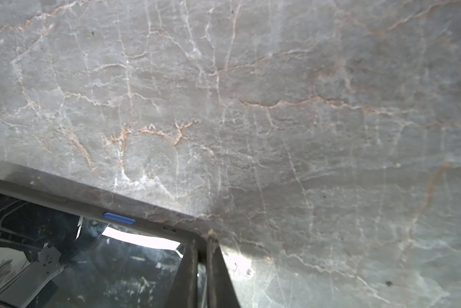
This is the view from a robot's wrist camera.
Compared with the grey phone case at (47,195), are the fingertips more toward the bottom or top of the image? bottom
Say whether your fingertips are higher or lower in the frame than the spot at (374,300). higher
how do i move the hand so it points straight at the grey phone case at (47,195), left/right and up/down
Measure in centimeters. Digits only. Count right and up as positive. -8.9, 0.5
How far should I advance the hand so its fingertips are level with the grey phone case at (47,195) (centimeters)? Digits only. 3.1
